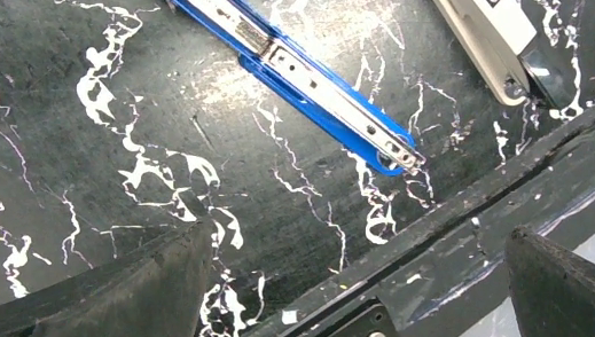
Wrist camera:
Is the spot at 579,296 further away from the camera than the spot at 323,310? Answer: No
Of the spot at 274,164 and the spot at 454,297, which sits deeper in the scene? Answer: The spot at 454,297
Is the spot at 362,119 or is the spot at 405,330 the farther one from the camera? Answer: The spot at 405,330
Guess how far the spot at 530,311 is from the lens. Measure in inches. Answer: 4.7 inches
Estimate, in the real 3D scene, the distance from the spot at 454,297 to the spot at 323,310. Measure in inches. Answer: 5.4 inches
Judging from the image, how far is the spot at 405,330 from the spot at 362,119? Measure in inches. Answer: 8.8 inches
